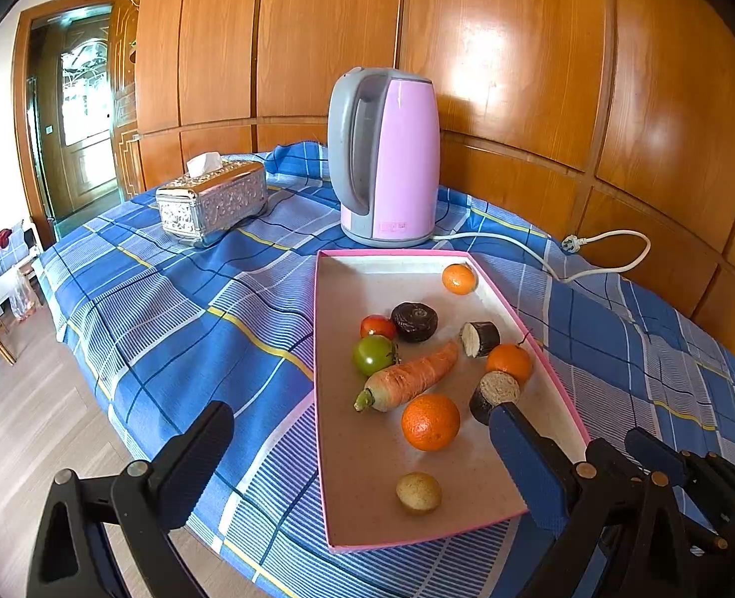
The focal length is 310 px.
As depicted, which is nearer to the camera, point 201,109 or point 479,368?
point 479,368

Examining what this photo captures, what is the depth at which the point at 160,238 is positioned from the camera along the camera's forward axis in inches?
16.98

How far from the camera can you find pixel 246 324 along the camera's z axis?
0.27 meters

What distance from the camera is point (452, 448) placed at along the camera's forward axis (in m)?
0.19

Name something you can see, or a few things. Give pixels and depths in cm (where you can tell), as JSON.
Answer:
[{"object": "tray", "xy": [394, 539]}, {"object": "carrot", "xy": [408, 376], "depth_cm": 20.5}, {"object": "dark chunks", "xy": [494, 395], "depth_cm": 19.8}]

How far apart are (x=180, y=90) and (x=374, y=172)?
0.85m

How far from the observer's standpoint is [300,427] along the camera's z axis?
0.632ft

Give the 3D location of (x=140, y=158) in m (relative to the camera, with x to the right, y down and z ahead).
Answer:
(-0.951, -0.611, 0.935)

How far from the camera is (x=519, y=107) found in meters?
0.41

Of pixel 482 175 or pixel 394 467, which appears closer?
pixel 394 467

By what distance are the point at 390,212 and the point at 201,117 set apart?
75.1cm

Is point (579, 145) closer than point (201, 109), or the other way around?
point (579, 145)

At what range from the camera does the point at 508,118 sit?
1.405 feet

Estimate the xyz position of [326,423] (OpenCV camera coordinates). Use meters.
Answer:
(-0.028, 0.085, 0.197)

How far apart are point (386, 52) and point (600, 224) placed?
51.4 centimetres

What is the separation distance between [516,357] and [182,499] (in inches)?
9.20

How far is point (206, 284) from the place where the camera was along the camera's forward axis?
329 millimetres

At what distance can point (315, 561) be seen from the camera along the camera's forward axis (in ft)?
0.42
